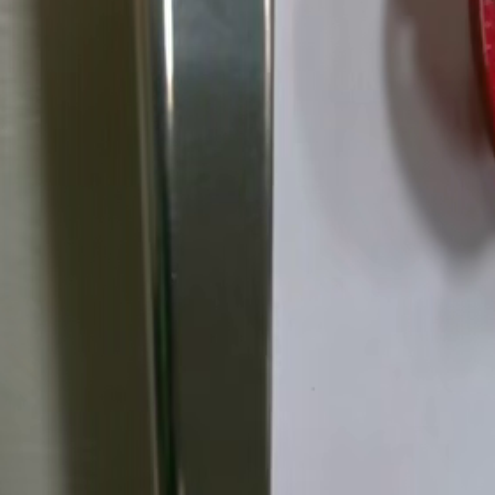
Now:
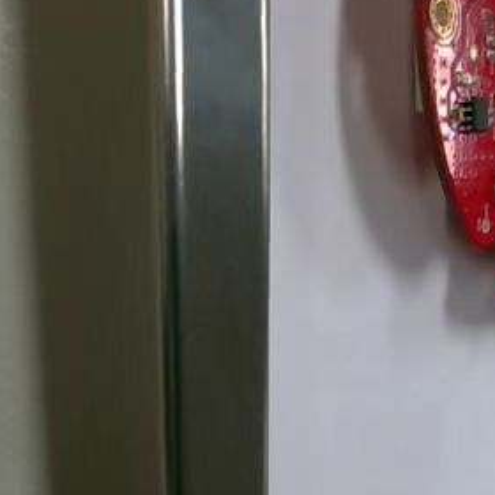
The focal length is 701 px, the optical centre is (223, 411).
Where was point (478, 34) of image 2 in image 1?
moved
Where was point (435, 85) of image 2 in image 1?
moved
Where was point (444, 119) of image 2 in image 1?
moved
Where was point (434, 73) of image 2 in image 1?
moved
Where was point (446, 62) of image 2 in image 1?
moved
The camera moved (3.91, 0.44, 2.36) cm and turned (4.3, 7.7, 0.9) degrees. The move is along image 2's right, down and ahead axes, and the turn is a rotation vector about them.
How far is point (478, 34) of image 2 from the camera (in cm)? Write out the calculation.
Same point in image 1: it moved, so can't triangulate
Depth by eye ≈ 10.5 cm
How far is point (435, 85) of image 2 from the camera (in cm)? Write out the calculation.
Same point in image 1: it moved, so can't triangulate
Depth by eye ≈ 10.2 cm
